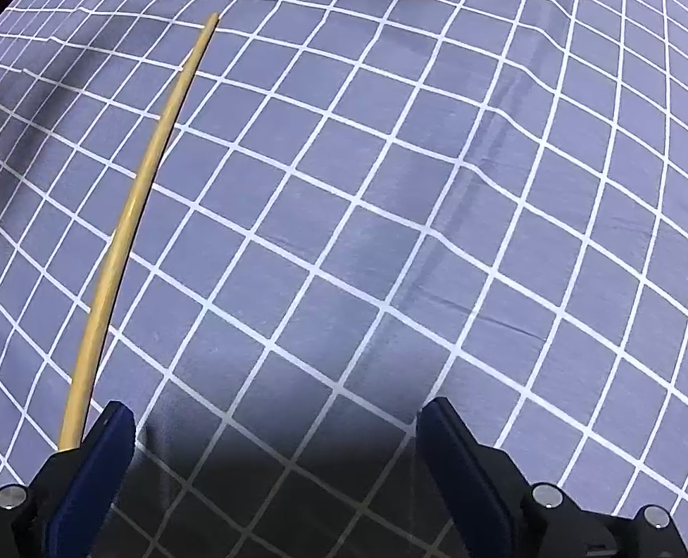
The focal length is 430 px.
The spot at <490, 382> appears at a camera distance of 14.5 centimeters.
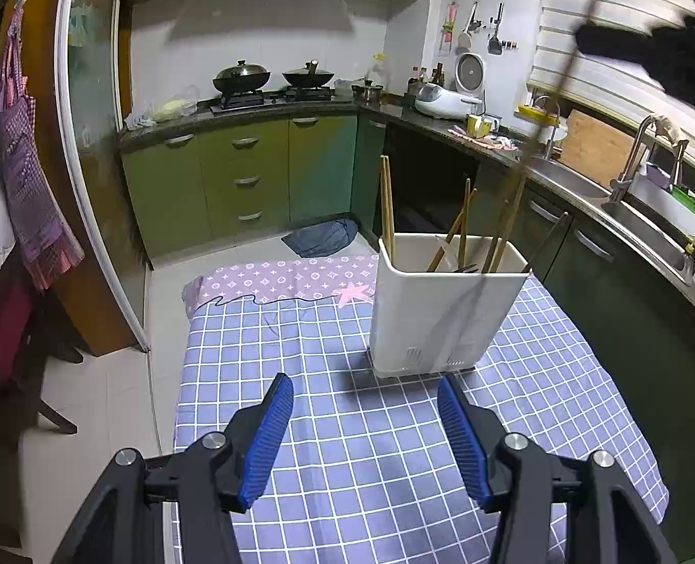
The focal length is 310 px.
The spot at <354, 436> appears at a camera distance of 29.4 centimeters.
